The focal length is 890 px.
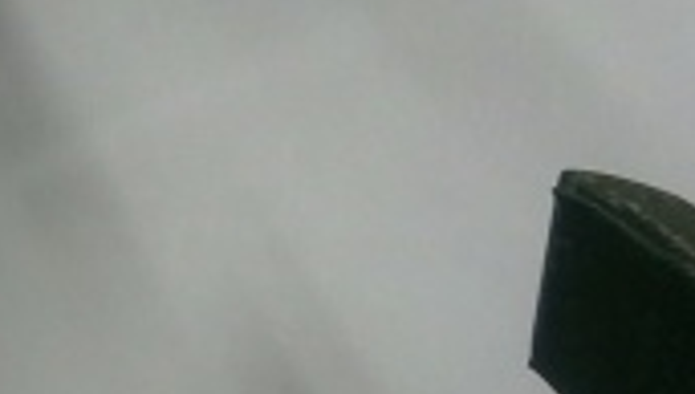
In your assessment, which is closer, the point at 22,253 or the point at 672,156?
the point at 22,253

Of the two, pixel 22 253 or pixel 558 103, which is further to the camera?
pixel 558 103

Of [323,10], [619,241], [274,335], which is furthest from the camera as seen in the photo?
[323,10]

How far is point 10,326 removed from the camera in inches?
6.96

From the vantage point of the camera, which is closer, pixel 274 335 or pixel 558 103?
pixel 274 335

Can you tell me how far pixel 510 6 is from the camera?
238 mm

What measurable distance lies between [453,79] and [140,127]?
7.6cm

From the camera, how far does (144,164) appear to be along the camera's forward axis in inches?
8.04

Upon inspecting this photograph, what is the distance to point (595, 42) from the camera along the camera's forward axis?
23.0 cm

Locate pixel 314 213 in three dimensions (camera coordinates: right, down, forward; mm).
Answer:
(-8, 4, 197)

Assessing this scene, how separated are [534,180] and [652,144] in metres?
0.028

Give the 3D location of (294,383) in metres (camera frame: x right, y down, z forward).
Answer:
(-0.011, 0.036, 0.171)

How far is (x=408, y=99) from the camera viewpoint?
0.714ft

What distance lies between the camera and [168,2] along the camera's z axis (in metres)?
0.239

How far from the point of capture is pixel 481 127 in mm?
213

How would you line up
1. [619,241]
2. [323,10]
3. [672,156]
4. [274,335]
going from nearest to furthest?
[619,241] → [274,335] → [672,156] → [323,10]

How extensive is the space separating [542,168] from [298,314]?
0.065 meters

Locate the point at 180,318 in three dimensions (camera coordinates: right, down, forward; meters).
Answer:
(-0.035, 0.025, 0.179)

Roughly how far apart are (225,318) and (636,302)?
0.107m

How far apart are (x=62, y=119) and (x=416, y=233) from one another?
0.297 ft

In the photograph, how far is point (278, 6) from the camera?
0.237 metres

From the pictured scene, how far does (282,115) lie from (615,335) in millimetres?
135

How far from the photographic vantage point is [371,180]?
20.3cm
